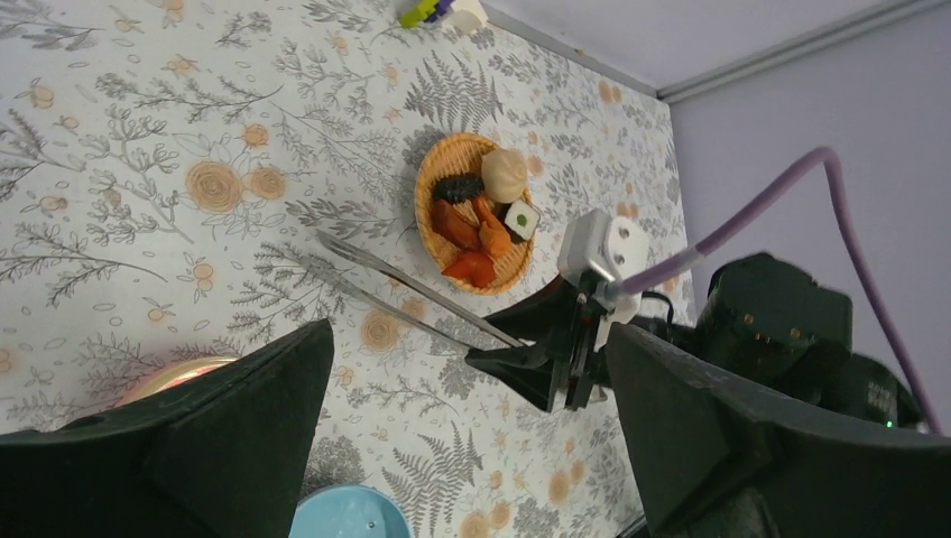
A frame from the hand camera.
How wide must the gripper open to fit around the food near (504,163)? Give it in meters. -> 0.048 m wide.
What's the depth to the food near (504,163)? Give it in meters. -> Approximately 0.520 m.
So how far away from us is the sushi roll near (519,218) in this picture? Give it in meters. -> That's 0.556 m.
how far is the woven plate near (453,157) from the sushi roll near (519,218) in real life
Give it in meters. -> They're about 0.104 m apart.
